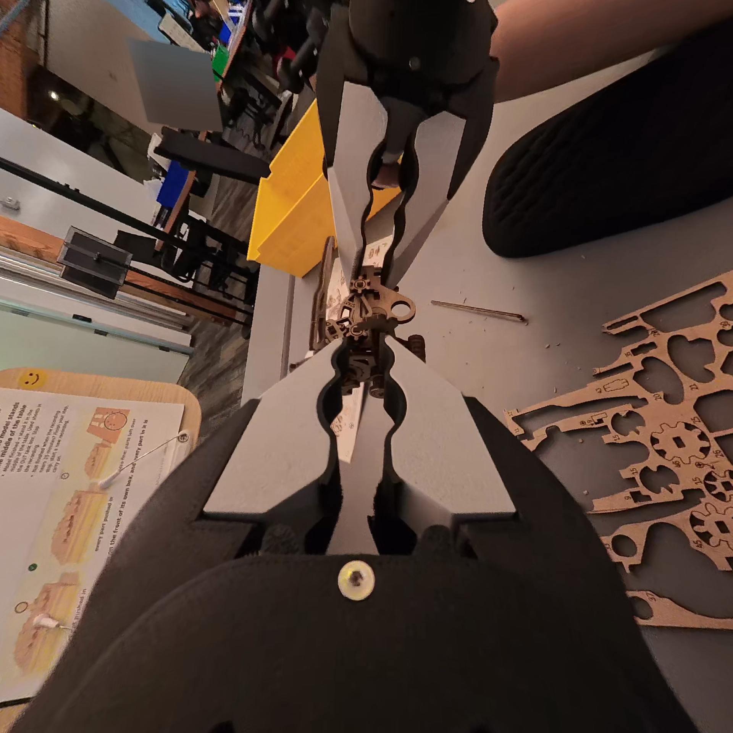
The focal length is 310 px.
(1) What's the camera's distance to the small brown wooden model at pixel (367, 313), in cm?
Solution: Around 15.4 cm.
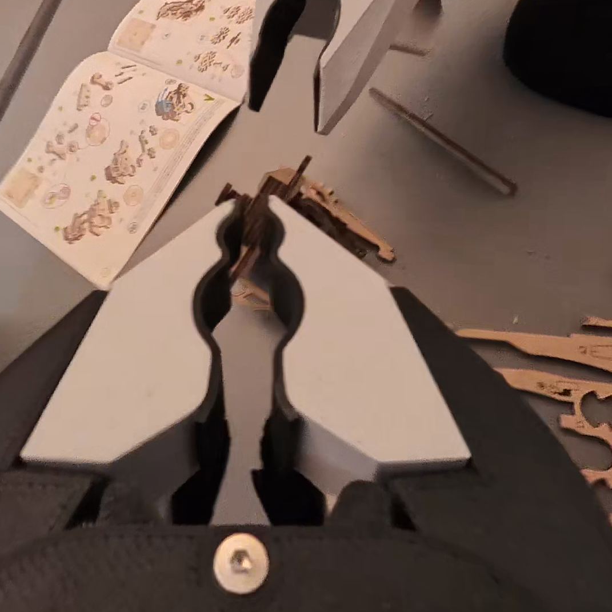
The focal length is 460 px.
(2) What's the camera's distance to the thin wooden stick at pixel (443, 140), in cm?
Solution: Around 25.3 cm.
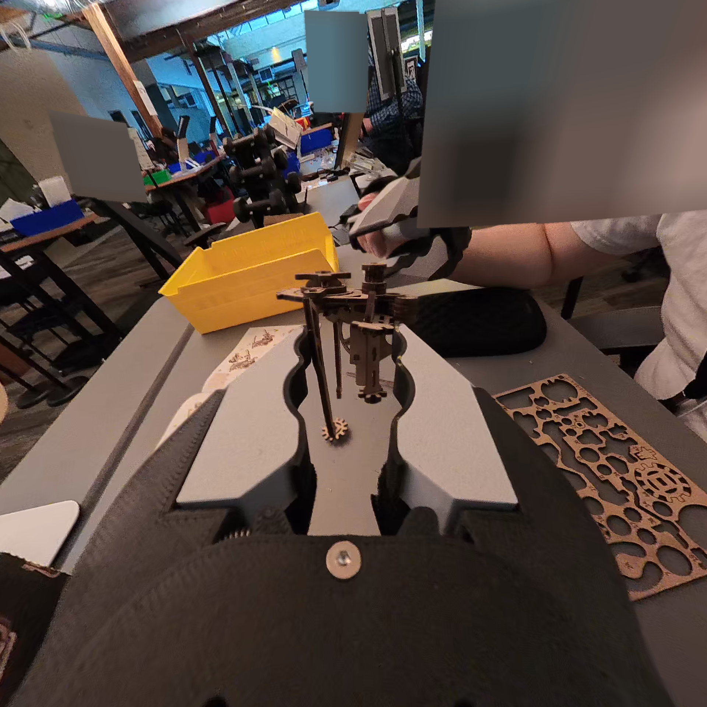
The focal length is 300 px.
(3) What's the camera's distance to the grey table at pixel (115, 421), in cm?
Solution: Around 43.3 cm.
